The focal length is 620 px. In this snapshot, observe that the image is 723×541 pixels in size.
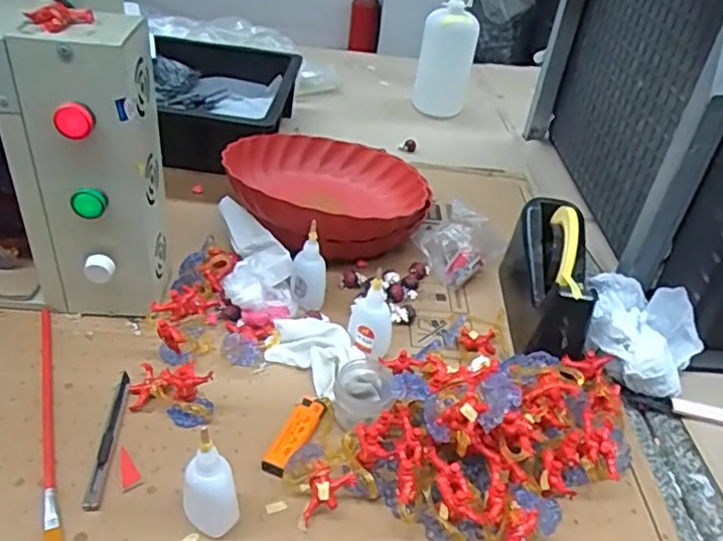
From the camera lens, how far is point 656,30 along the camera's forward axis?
2.556ft

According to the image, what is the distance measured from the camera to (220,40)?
53.37 inches

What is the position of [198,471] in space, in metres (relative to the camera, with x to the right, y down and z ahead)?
(-0.116, 0.143, 0.446)

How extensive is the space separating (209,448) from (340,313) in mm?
315

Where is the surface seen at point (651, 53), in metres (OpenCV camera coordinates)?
(0.362, -0.271, 0.781)

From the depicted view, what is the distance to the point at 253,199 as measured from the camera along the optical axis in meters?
0.73

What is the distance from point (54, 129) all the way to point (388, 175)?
0.46 meters

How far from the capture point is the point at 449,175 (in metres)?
1.02

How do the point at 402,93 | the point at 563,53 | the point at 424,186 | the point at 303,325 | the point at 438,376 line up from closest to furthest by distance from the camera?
the point at 438,376
the point at 303,325
the point at 424,186
the point at 563,53
the point at 402,93

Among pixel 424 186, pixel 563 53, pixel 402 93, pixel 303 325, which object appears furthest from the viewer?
pixel 402 93

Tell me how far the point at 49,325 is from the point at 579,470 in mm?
546

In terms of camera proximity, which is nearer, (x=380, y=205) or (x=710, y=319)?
(x=710, y=319)

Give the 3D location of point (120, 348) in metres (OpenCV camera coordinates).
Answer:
(-0.245, 0.079, 0.636)

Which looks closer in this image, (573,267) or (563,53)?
(573,267)

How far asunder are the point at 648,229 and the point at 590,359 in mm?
165

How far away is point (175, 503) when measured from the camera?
19.58 inches

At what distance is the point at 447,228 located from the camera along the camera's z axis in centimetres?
79.5

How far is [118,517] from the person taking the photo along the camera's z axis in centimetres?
48.8

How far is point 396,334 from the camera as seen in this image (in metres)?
0.69

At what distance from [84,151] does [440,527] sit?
44.4cm

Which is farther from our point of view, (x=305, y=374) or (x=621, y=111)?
(x=621, y=111)

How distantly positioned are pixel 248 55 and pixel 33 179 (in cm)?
74.9

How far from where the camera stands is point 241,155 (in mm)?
836
